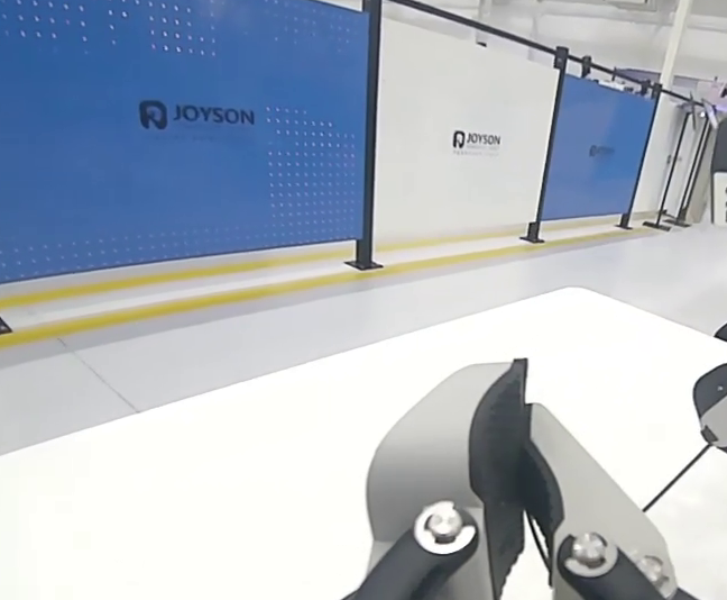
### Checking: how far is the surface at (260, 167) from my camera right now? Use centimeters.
Approximately 244.9 centimeters

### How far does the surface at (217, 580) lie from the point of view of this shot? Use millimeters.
Approximately 286 millimeters

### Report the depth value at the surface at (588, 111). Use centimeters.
Approximately 365.6 centimeters

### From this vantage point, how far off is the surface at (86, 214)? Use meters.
Approximately 2.107 meters

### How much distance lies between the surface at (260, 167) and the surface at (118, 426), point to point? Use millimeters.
Approximately 2122 millimeters

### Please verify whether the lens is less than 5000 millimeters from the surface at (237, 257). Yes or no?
Yes

